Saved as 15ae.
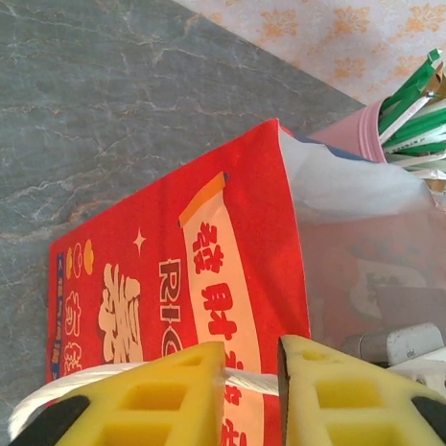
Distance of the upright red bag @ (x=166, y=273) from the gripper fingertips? 0.063 m
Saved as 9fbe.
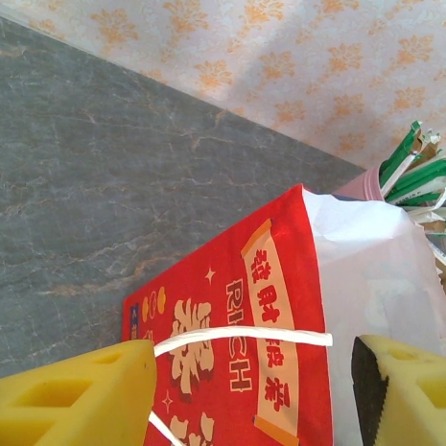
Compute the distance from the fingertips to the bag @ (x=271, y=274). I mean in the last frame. 0.097 m
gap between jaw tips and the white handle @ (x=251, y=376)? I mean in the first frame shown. 0.009 m
